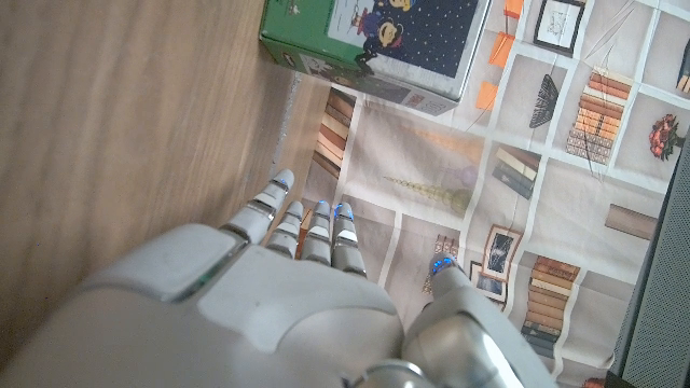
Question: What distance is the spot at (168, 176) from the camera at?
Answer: 121 millimeters.

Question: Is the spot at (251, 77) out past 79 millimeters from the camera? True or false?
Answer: True.

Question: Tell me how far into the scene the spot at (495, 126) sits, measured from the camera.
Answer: 548 millimeters.

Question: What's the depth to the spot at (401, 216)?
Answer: 553 millimeters.

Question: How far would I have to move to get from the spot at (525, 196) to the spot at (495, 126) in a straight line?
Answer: 164 millimeters.

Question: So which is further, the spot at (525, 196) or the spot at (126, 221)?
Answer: The spot at (525, 196).

